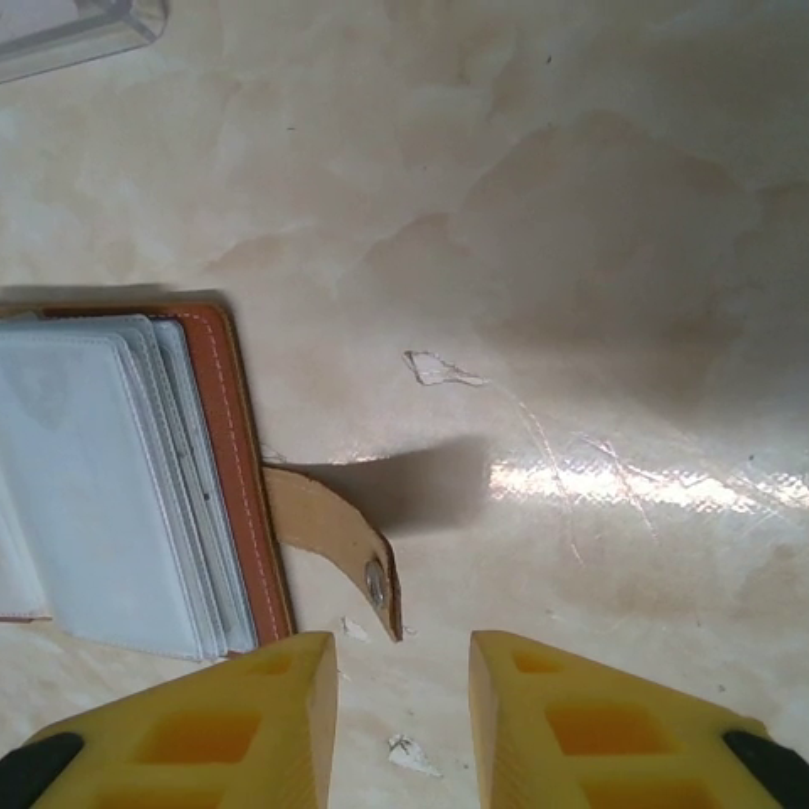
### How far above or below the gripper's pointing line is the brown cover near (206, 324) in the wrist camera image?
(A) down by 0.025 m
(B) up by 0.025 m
(B)

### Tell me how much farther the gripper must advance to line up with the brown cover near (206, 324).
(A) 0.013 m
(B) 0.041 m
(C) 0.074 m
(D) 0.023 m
(C)

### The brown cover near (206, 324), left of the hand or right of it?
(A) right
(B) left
(B)

